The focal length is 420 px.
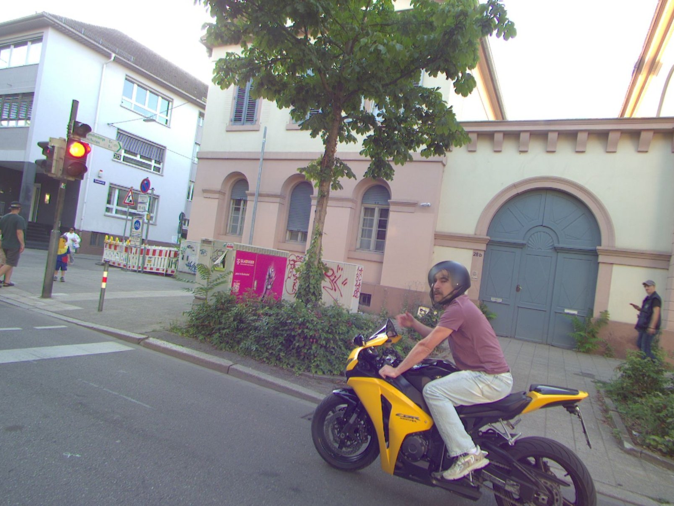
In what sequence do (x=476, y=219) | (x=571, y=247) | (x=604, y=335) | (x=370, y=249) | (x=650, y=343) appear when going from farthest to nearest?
(x=370, y=249) → (x=476, y=219) → (x=571, y=247) → (x=604, y=335) → (x=650, y=343)

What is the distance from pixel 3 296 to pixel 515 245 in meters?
11.6

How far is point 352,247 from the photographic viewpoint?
12.8 m

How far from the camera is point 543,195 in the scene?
10745 millimetres

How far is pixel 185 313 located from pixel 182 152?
22564 mm

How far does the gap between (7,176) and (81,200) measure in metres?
5.54

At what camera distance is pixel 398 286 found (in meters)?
11.7

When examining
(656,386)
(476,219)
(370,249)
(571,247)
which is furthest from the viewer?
(370,249)

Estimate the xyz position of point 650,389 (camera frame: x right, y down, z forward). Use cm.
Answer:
(482, 201, 610)

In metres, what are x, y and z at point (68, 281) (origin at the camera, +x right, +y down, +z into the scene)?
(-7.07, 0.71, 11.33)

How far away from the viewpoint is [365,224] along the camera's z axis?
13269mm

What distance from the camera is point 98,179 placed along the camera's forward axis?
23.9 meters

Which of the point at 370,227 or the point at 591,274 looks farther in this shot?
the point at 370,227

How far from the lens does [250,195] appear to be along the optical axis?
14.5 m

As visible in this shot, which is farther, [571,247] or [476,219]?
[476,219]

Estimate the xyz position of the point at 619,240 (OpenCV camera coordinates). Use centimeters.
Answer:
(680, -28, 966)

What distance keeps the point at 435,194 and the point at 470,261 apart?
2.01 metres

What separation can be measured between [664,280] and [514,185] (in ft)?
13.2

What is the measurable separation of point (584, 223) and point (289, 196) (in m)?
8.84

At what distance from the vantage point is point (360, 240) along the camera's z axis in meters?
13.1

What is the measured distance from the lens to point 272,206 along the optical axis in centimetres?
1403

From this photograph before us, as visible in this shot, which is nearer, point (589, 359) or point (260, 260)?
point (260, 260)

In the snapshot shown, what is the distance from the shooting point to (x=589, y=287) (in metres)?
10.0
